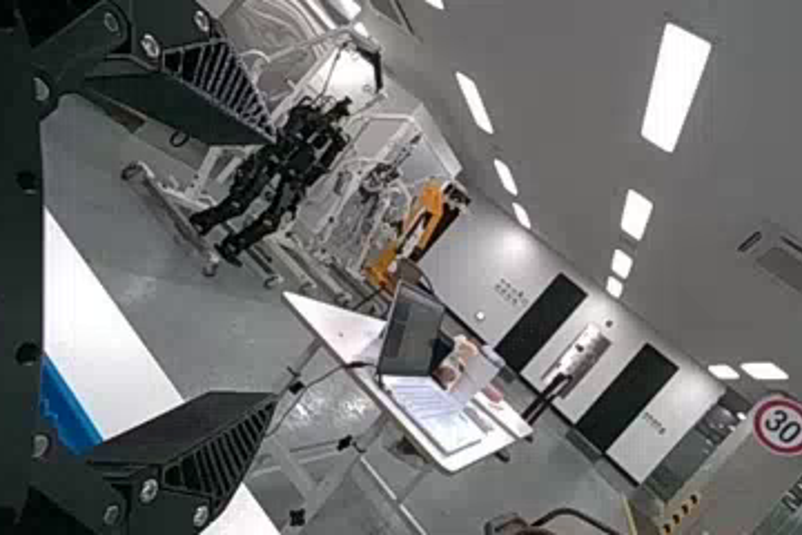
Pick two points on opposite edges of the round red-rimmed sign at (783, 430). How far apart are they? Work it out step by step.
Real size ≈ 44.1 cm
Endpoints: (778, 454), (791, 402)
Apparent size = sqrt((791 - 778)^2 + (454 - 402)^2) = 54 px
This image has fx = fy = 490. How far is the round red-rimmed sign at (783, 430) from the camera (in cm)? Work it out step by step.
Depth = focal length * real size / apparent size = 490 * 44.1 / 54 = 400.2 cm
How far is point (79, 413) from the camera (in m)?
0.258
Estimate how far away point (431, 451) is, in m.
0.996
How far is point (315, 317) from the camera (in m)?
1.217
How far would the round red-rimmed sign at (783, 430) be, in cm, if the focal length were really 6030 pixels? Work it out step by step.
Depth = focal length * real size / apparent size = 6030 * 44.1 / 54 = 4924.5 cm
